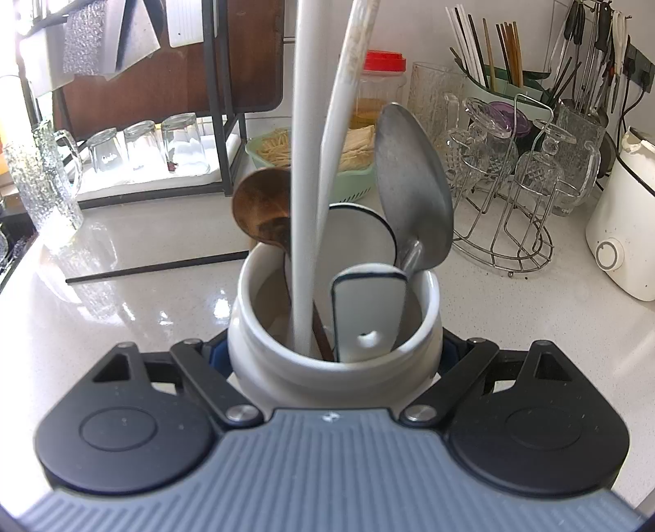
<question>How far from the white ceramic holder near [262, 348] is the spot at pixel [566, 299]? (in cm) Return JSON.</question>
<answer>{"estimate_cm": 32}</answer>
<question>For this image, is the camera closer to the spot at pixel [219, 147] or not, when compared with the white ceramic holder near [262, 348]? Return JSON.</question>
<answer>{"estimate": false}</answer>
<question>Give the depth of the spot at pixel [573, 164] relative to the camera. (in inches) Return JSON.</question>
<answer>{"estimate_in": 11}</answer>
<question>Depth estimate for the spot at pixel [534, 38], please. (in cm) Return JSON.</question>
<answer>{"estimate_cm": 34}</answer>
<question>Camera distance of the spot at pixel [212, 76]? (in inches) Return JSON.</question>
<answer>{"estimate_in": 10}</answer>
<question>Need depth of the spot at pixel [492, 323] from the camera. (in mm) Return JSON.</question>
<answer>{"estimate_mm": 227}</answer>
